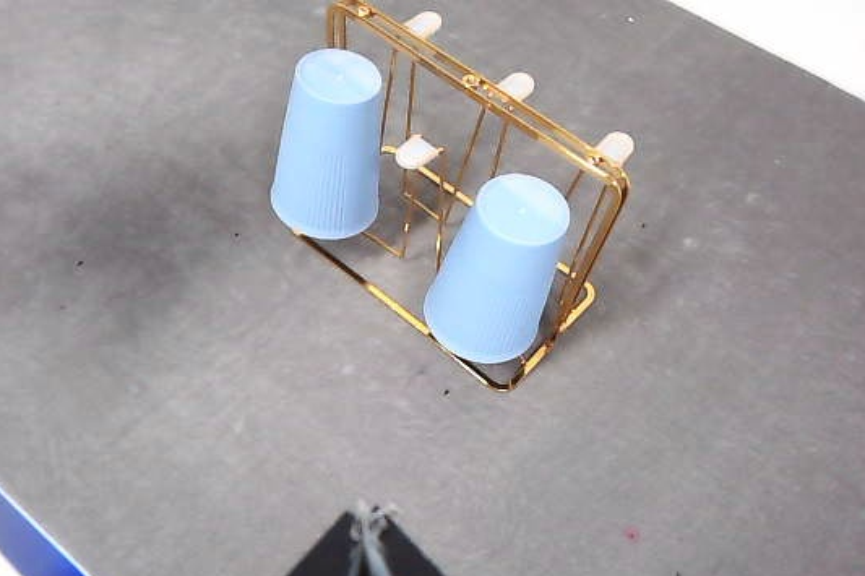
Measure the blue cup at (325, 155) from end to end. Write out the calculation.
Real span ≈ 12.1 cm
Edge pixels: (322, 237), (331, 49)
Apparent span = √((331 - 322)² + (237 - 49)²) = 188 px
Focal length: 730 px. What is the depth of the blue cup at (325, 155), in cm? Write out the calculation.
Depth = focal length · real span / apparent span = 730 · 12.1 / 188 = 47.0 cm
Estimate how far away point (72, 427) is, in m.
0.501
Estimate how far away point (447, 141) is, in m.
0.645
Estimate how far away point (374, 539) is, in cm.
11.6
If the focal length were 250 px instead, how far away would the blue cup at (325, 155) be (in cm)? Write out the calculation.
Depth = focal length · real span / apparent span = 250 · 12.1 / 188 = 16.1 cm
